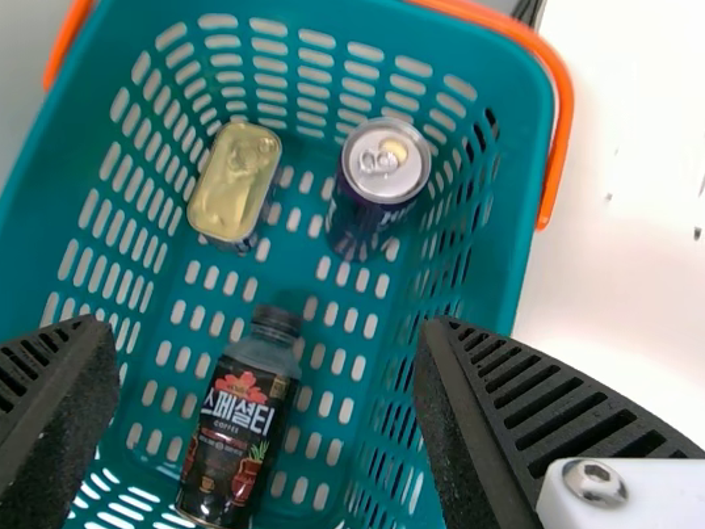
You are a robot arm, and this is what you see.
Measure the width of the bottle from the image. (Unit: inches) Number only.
2.5
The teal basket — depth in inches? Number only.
14.1
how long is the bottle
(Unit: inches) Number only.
6.3
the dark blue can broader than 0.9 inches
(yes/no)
yes
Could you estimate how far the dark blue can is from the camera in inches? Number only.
12.2
